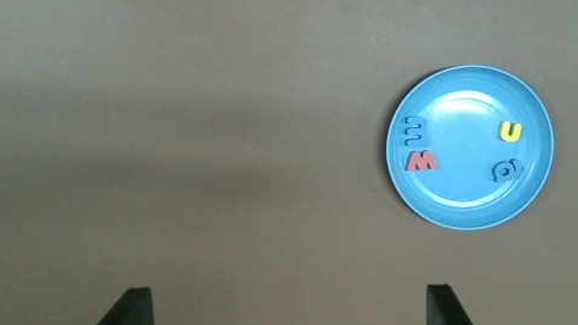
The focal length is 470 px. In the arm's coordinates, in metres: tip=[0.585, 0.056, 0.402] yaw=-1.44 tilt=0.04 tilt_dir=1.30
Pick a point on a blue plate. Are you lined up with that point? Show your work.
Blue plate: pixel (469, 144)
Spot straight below the gripper: (320, 138)
Offset right in the picture ≈ 0.180 m
Offset up in the picture ≈ -0.010 m
Picture right, in the arm's axes = (cos(yaw), sin(yaw)) = (cos(-1.44), sin(-1.44)) = (0.130, -0.991)
Picture up, in the arm's axes = (-sin(yaw), cos(yaw)) = (0.991, 0.130)
Move = offset right × picture right + offset up × picture up = 0.180 × (0.130, -0.991) + (-0.010) × (0.991, 0.130) = (0.013, -0.180) m
Target = tip + move = (0.585, 0.056) + (0.013, -0.180) = (0.598, -0.124) m
Length of the move = √(0.013² + (-0.180)²) = 0.180 m
Lined up (within 0.02 m)? 0.180 ≥ 0.02, so no
